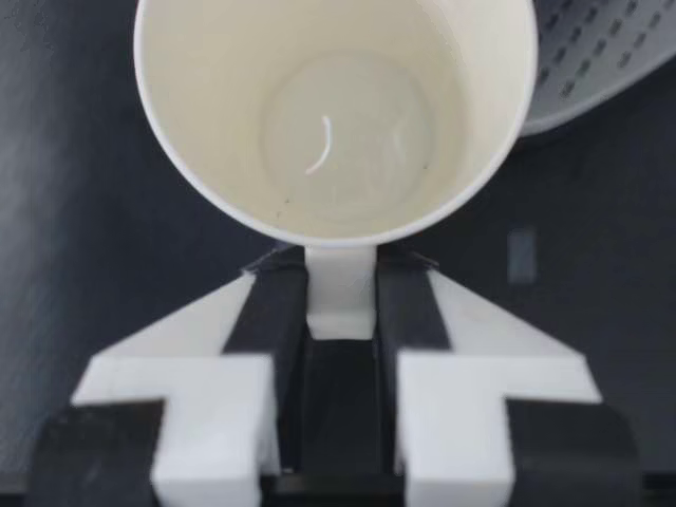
how far away is point (537,313) from the camera in this shot
258 mm
If I'm looking through this camera, how far away is point (662,345)?
256 mm
Compute the depth of point (671,76) in camera coordinates.
260 mm
How far is point (671,76) located from point (72,83)?
234 mm
